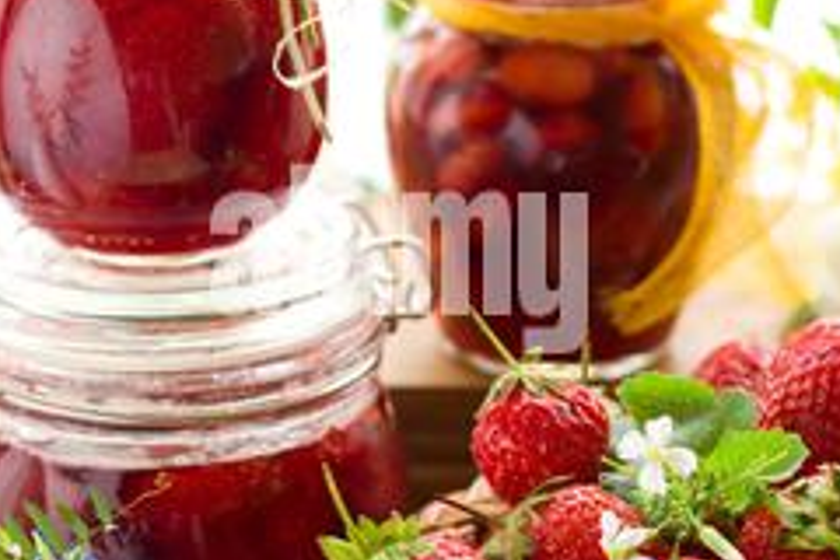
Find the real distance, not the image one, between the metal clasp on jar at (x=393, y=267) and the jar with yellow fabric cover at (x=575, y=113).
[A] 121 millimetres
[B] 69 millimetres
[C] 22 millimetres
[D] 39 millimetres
[B]
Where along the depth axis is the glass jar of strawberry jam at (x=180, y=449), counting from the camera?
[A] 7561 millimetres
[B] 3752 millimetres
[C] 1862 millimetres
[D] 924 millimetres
[D]
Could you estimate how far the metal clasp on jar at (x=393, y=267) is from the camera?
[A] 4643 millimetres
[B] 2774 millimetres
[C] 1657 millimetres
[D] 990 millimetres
[D]
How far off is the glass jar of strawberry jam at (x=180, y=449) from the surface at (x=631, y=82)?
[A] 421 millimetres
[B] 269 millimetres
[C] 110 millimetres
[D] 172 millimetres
[D]
